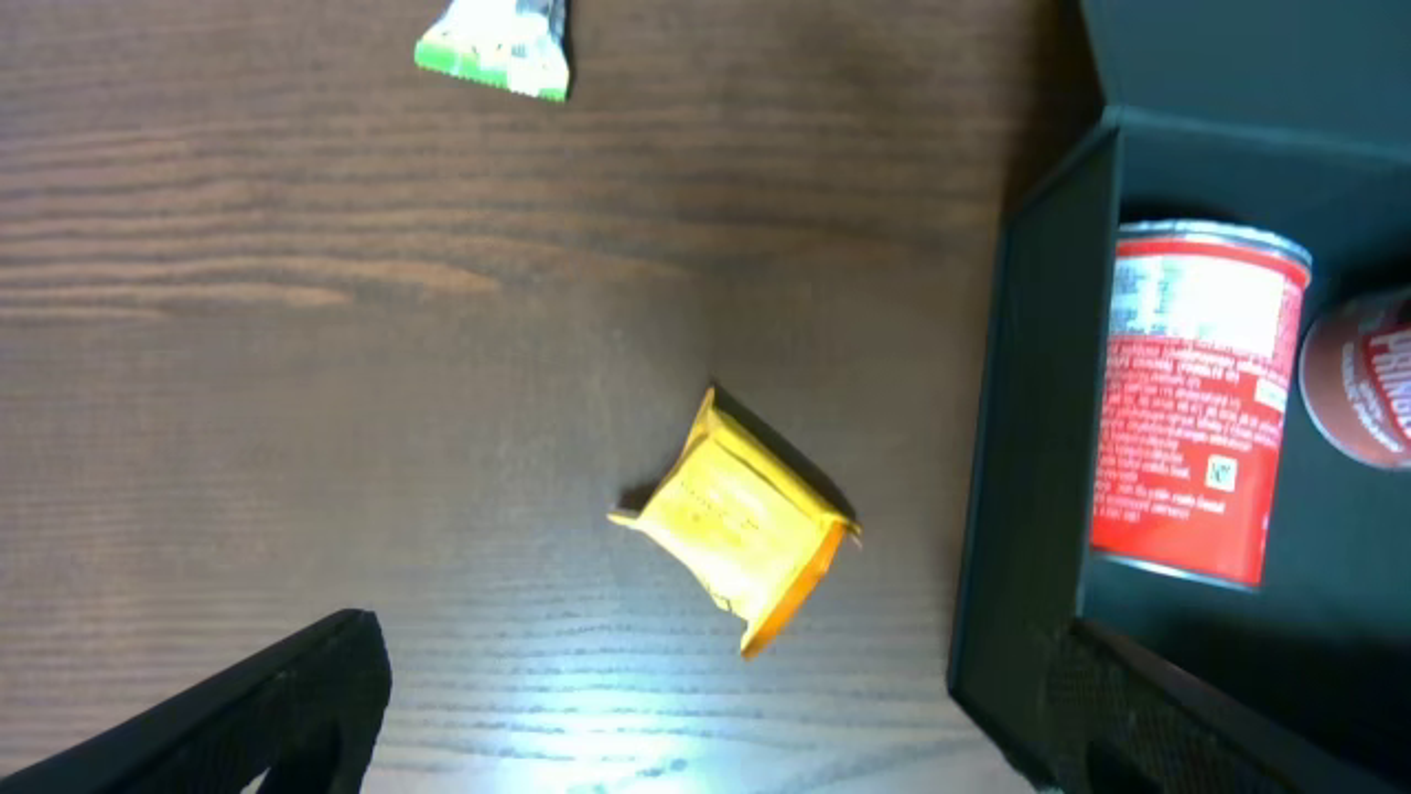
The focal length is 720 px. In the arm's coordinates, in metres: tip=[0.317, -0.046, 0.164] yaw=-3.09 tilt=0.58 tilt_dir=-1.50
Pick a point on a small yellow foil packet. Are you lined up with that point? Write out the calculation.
Small yellow foil packet: at (737, 517)
Spot straight below the gripper: (713, 553)
Gap right in the picture ~ 0.008 m
Gap up in the picture ~ 0.012 m
Picture right, in the arm's axes = (cos(yaw), sin(yaw)) = (cos(-3.09), sin(-3.09)) = (-0.999, -0.052)
Picture up, in the arm's axes = (-sin(yaw), cos(yaw)) = (0.052, -0.999)
Move = gap right * picture right + gap up * picture up = 0.008 * (-0.999, -0.052) + 0.012 * (0.052, -0.999) = (-0.007, -0.012) m
Target = tip + move = (0.317, -0.046) + (-0.007, -0.012) = (0.310, -0.058) m
Length of the move = sqrt((-0.007)**2 + (-0.012)**2) = 0.014 m
Lined up (within 0.02 m)? 0.014 < 0.02, so yes
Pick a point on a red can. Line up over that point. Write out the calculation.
Red can: at (1207, 276)
Spot straight below the gripper: (713, 553)
Gap right in the picture ~ 0.142 m
Gap up in the picture ~ 0.083 m
Picture right, in the arm's axes = (cos(yaw), sin(yaw)) = (cos(-3.09), sin(-3.09)) = (-0.999, -0.052)
Picture up, in the arm's axes = (-sin(yaw), cos(yaw)) = (0.052, -0.999)
Move = gap right * picture right + gap up * picture up = 0.142 * (-0.999, -0.052) + 0.083 * (0.052, -0.999) = (-0.138, -0.090) m
Target = tip + move = (0.317, -0.046) + (-0.138, -0.090) = (0.179, -0.136) m
Length of the move = sqrt((-0.138)**2 + (-0.090)**2) = 0.165 m
Already lined up (within 0.02 m)? 0.165 >= 0.02, so no
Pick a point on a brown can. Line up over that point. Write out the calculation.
Brown can: at (1354, 367)
Spot straight below the gripper: (713, 553)
Gap right in the picture ~ 0.217 m
Gap up in the picture ~ 0.063 m
Picture right, in the arm's axes = (cos(yaw), sin(yaw)) = (cos(-3.09), sin(-3.09)) = (-0.999, -0.052)
Picture up, in the arm's axes = (-sin(yaw), cos(yaw)) = (0.052, -0.999)
Move = gap right * picture right + gap up * picture up = 0.217 * (-0.999, -0.052) + 0.063 * (0.052, -0.999) = (-0.214, -0.074) m
Target = tip + move = (0.317, -0.046) + (-0.214, -0.074) = (0.103, -0.120) m
Length of the move = sqrt((-0.214)**2 + (-0.074)**2) = 0.226 m
Already lined up (within 0.02 m)? 0.226 >= 0.02, so no
